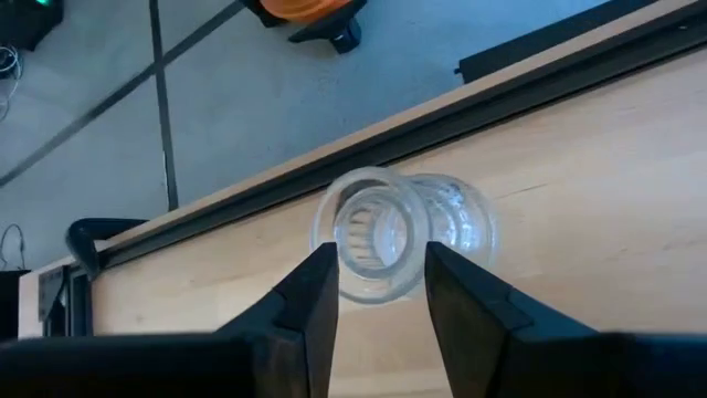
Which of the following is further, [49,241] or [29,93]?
[29,93]

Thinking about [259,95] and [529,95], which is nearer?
[529,95]

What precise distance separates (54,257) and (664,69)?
2.930 metres

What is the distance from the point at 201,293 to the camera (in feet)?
1.203

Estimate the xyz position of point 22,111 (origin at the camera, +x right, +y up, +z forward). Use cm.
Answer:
(-252.4, 66.4, 273.1)

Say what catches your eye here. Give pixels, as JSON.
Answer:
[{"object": "small clear vase", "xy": [443, 226]}]

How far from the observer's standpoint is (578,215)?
22.0 centimetres

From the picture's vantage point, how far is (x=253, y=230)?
342 millimetres

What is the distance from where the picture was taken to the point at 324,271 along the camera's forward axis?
0.267ft

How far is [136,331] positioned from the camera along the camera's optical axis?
411 millimetres

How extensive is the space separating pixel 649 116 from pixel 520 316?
0.214 metres

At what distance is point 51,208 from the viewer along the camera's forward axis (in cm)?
235.0

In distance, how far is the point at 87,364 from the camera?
0.036 meters

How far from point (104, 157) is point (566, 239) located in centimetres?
247.1

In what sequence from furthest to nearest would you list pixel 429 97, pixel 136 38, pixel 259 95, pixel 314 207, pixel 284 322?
pixel 136 38
pixel 259 95
pixel 429 97
pixel 314 207
pixel 284 322

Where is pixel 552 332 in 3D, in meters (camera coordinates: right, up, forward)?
(0.032, -0.021, 0.057)

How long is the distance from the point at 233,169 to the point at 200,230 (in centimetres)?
124.7

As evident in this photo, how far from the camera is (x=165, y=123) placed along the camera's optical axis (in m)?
1.834
